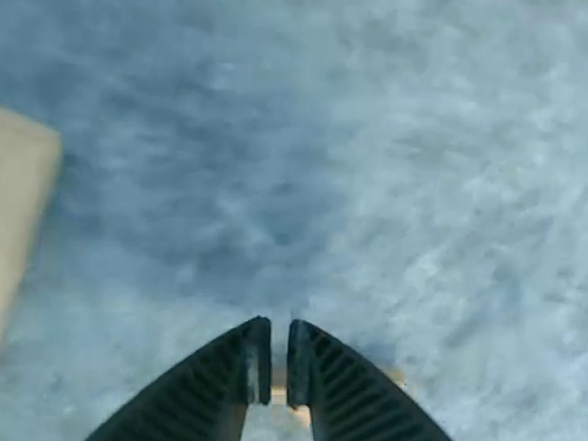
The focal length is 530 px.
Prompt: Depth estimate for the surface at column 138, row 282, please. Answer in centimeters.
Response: Approx. 13.0 cm.

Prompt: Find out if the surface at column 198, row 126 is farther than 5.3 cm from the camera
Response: Yes.

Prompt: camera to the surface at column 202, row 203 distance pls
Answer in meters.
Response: Approx. 0.125 m.

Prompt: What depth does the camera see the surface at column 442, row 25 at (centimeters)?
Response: Approx. 11.5 cm.

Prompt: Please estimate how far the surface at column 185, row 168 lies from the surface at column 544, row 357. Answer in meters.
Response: Approx. 0.101 m.

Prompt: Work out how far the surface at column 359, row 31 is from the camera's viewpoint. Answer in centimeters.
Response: Approx. 11.6 cm.

